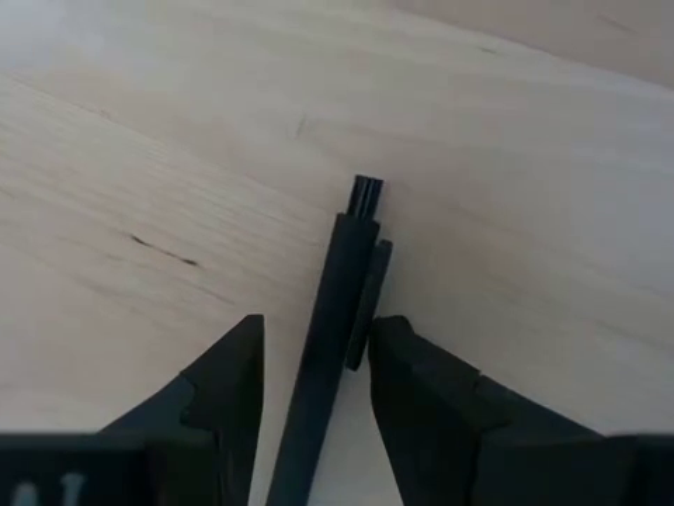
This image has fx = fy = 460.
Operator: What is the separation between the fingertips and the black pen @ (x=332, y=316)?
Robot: It measures 0.3 inches.
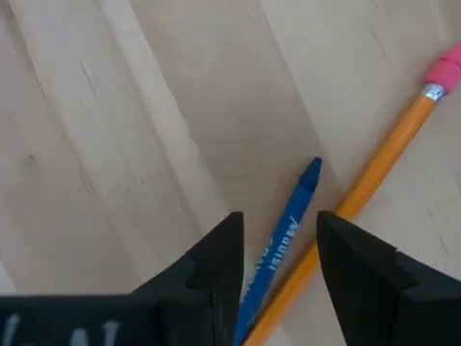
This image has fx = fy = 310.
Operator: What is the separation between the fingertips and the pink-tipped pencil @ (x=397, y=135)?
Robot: It measures 2.4 inches.
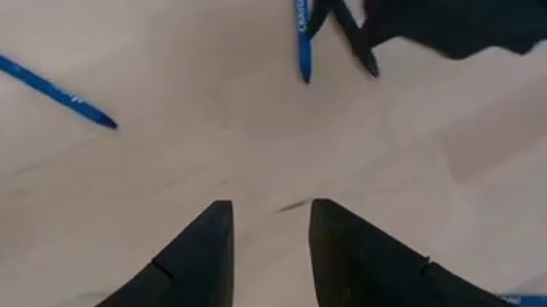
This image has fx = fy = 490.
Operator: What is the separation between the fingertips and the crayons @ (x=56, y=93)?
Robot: It measures 9.2 inches.
